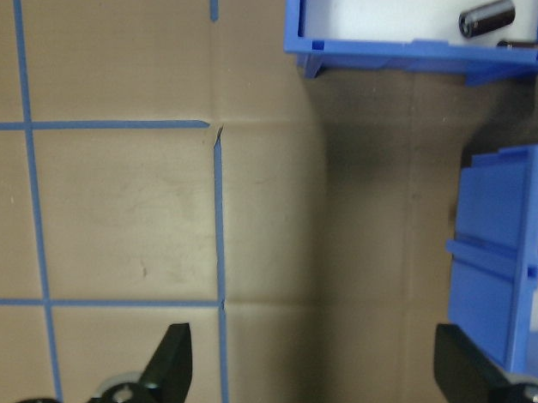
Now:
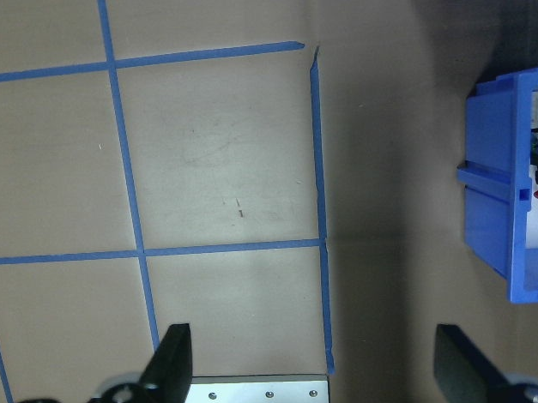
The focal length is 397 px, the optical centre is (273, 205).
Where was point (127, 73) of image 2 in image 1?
[42, 134]
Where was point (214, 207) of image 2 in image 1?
[119, 264]
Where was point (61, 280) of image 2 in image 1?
out of view
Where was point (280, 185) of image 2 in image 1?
[182, 248]
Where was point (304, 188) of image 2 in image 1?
[204, 252]
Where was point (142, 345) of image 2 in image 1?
[43, 390]
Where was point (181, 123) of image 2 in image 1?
[91, 184]
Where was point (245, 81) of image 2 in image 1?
[154, 151]
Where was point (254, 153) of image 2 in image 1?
[159, 218]
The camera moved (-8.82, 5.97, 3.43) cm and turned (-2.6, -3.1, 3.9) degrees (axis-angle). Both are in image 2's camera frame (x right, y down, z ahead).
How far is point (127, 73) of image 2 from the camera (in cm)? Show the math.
Match in image 1: (42, 134)
Lens distortion: small
Without the rotation = (42, 134) rotated by (2.6, 3.1, -3.9) degrees = (63, 133)
Disparity in x = 63 - 127 = -64 px
Pixels from centre = 63 - 273 = -210 px
Depth = (focal length * move right - pixels from centre * move ahead) / disparity = (397 * (-8.82) - (-210) * 3.43) / (-64) = (-3501.54 - (-720.3)) / (-64) = -2781.24 / (-64) = 43.5 cm
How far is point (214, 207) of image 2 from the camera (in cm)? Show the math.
Match in image 1: (119, 264)
Lens distortion: small
Without the rotation = (119, 264) rotated by (2.6, 3.1, -3.9) degrees = (148, 254)
Disparity in x = 148 - 214 = -66 px
Pixels from centre = 148 - 273 = -125 px
Depth = (focal length * move right - pixels from centre * move ahead) / disparity = (397 * (-8.82) - (-125) * 3.43) / (-66) = (-3501.54 - (-428.75)) / (-66) = -3072.79 / (-66) = 46.6 cm
